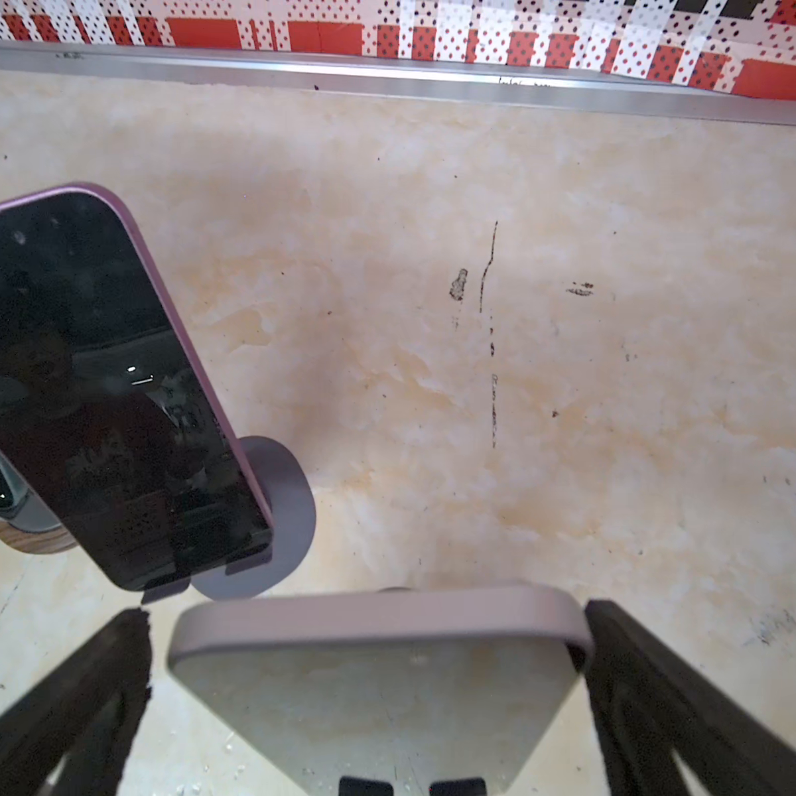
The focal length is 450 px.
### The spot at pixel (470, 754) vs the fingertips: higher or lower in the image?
lower

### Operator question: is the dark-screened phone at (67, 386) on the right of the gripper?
nope

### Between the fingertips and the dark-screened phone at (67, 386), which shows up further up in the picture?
the dark-screened phone at (67, 386)

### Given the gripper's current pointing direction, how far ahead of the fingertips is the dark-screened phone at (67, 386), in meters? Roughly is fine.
0.06

